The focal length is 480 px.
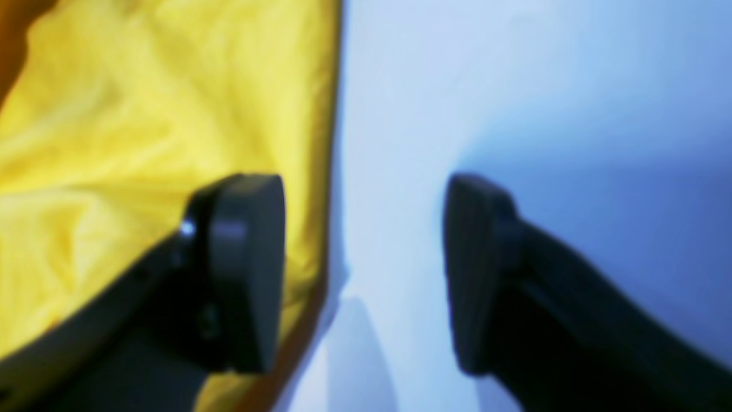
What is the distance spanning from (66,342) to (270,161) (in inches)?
4.37

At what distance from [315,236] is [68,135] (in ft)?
0.38

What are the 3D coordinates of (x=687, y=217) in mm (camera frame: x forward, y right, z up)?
(133, 89, -3)

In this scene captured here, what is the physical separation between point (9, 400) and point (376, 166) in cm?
12.4

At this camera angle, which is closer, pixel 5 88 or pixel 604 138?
pixel 604 138

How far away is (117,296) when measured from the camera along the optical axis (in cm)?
7.5

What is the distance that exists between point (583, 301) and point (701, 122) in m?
0.10

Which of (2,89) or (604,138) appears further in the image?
(2,89)

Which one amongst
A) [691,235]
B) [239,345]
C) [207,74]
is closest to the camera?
[239,345]

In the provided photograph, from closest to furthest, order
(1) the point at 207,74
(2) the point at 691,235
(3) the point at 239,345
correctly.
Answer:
(3) the point at 239,345
(2) the point at 691,235
(1) the point at 207,74

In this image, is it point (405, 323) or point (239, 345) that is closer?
point (239, 345)

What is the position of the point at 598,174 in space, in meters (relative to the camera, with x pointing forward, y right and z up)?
(0.141, 0.068, 0.009)

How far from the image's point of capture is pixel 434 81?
0.16 metres

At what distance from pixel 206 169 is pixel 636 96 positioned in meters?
0.14

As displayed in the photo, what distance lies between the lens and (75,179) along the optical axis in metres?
0.19

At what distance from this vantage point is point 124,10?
0.19 meters

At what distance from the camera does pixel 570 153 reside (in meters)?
0.14

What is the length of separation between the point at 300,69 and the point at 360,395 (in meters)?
0.11

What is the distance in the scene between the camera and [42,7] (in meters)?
0.21

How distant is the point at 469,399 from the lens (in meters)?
0.15

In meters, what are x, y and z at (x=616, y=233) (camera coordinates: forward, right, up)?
(0.138, 0.072, -0.008)

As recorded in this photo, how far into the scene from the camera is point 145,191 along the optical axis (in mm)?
181

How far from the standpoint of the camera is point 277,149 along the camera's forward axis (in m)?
0.17
